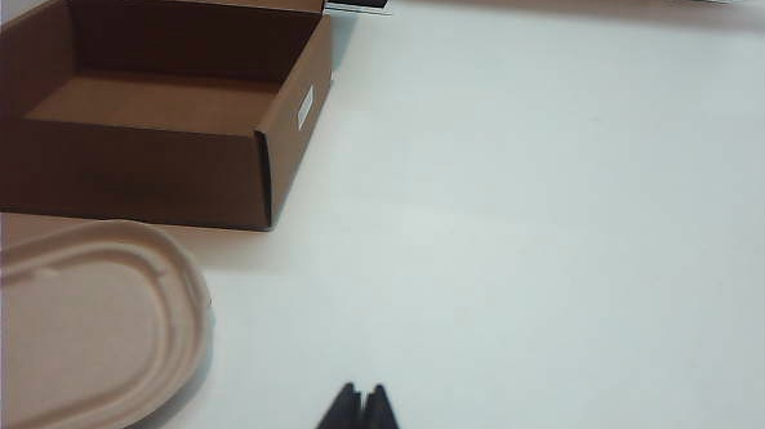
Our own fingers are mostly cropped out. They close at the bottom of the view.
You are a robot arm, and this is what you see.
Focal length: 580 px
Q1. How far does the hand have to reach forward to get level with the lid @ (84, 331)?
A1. 12cm from the fingertips.

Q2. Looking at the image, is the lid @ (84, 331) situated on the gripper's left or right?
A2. For the lid @ (84, 331), it's left.

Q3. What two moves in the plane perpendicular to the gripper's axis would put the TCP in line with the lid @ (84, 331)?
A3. Shift 14cm left and 11cm down.

